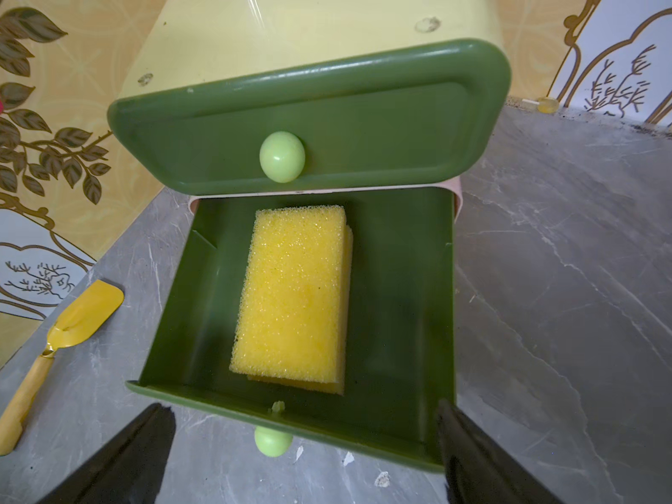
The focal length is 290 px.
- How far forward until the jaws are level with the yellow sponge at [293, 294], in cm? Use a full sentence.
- Looking down the gripper's axis, the fingertips are behind the yellow sponge at [293, 294] by 10.3 centimeters.
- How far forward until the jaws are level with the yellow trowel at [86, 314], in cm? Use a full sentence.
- Looking down the gripper's axis, the fingertips are behind the yellow trowel at [86, 314] by 22.9 centimeters.
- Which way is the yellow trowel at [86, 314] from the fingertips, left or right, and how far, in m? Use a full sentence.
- Lining my fingers up with the yellow trowel at [86, 314] takes a sideways move of 0.268 meters to the left.
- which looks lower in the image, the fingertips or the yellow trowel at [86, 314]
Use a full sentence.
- In the image, the fingertips appear lower than the yellow trowel at [86, 314].
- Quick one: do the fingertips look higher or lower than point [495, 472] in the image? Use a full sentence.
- In the image, the fingertips appear higher than point [495, 472].
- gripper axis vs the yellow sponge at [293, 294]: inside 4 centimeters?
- yep
